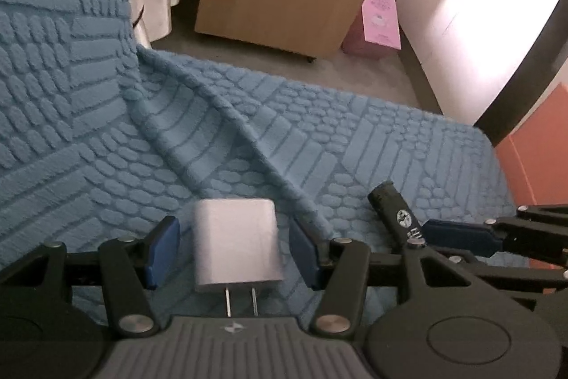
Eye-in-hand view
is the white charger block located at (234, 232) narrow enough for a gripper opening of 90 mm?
yes
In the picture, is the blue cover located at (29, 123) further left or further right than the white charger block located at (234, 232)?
left
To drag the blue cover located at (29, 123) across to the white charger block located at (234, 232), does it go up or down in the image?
down
